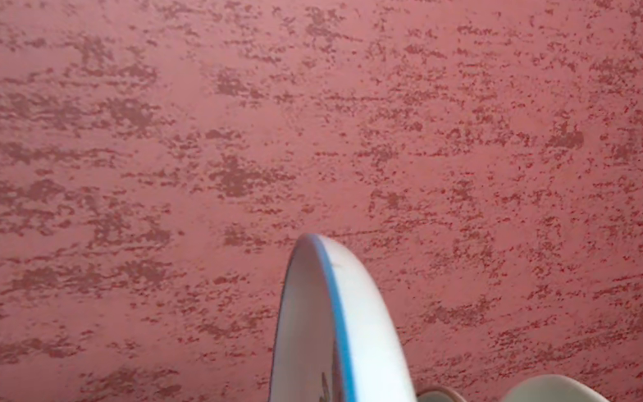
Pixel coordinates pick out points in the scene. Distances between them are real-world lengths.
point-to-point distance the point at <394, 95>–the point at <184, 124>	13.7 cm
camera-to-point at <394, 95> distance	39.7 cm
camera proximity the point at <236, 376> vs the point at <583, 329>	the point at <236, 376>
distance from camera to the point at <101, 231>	35.3 cm
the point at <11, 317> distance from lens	34.7 cm
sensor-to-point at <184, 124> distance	35.7 cm
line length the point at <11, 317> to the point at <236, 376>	13.5 cm
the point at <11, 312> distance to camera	34.7 cm
